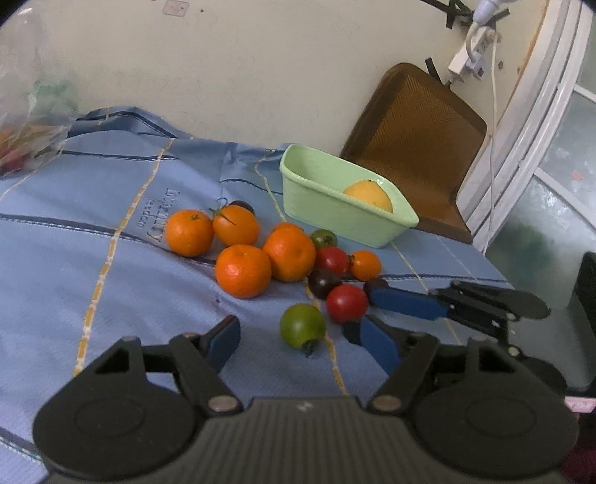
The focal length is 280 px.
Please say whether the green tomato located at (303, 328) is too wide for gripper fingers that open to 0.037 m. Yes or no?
no
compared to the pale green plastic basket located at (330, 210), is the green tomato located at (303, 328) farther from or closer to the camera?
closer
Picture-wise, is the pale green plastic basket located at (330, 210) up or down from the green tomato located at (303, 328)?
up
